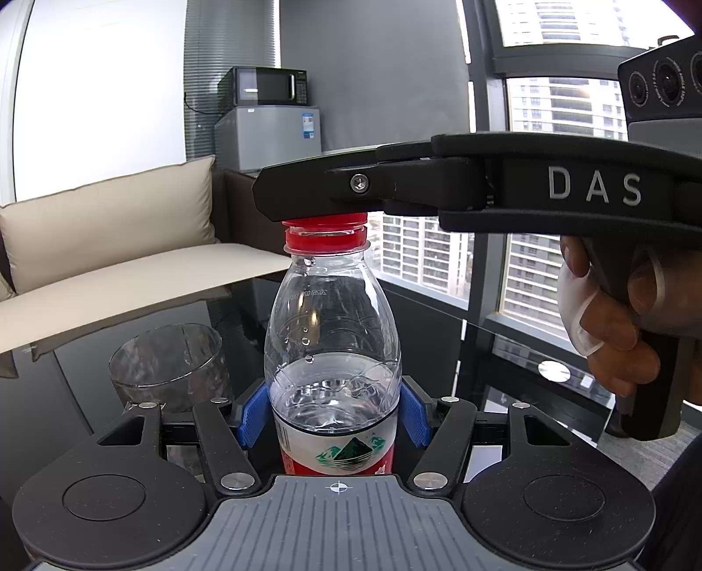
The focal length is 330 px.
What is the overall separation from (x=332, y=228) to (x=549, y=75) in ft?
4.149

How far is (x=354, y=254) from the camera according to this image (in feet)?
0.401

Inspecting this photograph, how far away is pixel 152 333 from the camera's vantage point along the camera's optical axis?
0.216 meters

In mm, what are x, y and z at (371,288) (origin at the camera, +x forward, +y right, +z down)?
(127, 12, -7)

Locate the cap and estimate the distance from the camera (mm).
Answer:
[324,229], 114 mm

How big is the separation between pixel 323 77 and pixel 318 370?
1.897 metres

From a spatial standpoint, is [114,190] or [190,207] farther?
[190,207]

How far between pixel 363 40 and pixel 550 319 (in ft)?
4.973

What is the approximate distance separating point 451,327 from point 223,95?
6.379 ft

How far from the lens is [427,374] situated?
334 mm

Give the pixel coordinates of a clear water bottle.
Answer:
[334,334]

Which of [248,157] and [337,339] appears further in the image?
[248,157]

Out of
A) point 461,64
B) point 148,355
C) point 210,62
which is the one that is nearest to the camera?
point 148,355

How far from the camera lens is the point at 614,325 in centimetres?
10.4

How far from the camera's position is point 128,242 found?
1.072m

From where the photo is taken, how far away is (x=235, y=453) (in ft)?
0.236

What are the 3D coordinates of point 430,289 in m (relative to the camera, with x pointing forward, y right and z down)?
(1.562, 0.432, -0.086)

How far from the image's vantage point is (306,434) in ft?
0.410

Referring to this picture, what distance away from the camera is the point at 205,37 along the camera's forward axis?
1483mm

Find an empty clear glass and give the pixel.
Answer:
[168,364]

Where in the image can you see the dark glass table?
[439,334]
